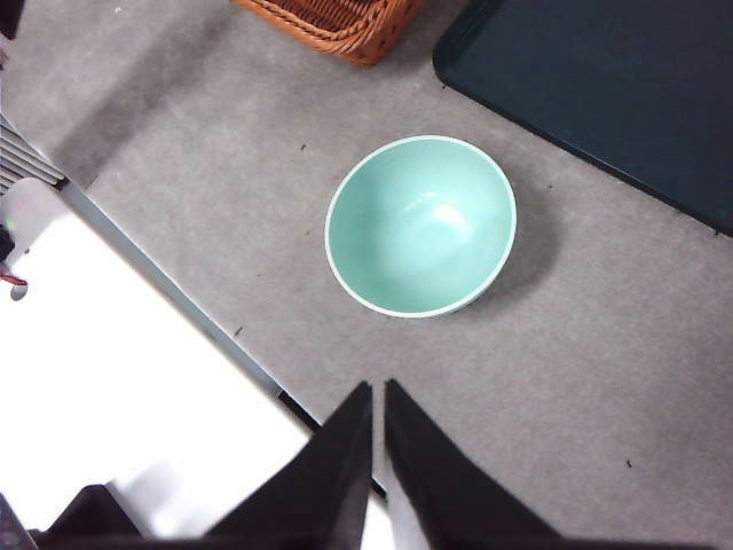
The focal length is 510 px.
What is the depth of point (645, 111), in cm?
35.0
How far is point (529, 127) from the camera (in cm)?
37.0
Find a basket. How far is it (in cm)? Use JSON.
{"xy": [357, 31], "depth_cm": 36.7}
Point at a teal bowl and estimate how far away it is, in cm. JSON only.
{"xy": [420, 220], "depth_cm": 37.0}
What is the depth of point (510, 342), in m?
0.33
